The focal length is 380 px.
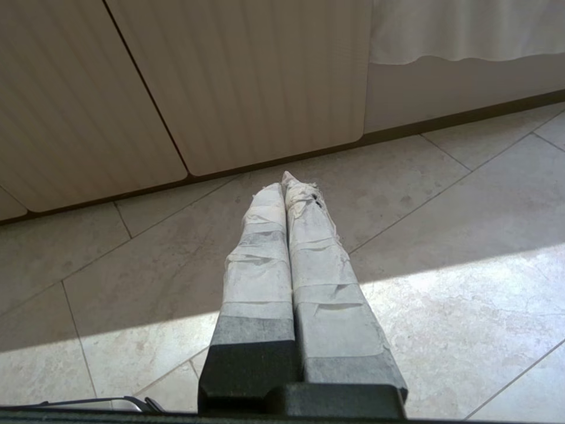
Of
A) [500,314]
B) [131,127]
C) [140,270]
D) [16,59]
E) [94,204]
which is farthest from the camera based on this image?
[94,204]

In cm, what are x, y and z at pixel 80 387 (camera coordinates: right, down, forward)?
(-39.5, 34.3, 70.5)

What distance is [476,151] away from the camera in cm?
90.5

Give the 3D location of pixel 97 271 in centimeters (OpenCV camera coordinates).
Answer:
(-43.0, 13.9, 85.0)

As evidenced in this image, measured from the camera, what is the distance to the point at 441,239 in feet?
2.592

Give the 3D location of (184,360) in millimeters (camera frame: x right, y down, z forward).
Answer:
(-189, 285, 713)

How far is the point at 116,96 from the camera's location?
0.688 metres

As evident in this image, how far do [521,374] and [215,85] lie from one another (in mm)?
723

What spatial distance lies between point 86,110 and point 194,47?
0.818 ft

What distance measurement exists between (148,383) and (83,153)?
1.616ft

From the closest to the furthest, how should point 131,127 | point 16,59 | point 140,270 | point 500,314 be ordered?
1. point 16,59
2. point 500,314
3. point 131,127
4. point 140,270

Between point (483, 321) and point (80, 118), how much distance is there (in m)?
0.838

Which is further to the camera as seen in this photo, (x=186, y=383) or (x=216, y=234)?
(x=216, y=234)

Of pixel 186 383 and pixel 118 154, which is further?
pixel 118 154

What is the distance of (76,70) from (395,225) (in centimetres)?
68.3

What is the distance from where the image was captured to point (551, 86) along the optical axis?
902 mm

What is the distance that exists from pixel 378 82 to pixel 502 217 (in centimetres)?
37.5

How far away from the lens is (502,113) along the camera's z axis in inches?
37.50

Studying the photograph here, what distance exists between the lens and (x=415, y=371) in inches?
25.88

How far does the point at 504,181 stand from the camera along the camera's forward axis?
2.792 feet

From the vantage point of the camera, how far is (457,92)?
862mm

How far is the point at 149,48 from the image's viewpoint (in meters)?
0.625

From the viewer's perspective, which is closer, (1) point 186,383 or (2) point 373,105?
(1) point 186,383
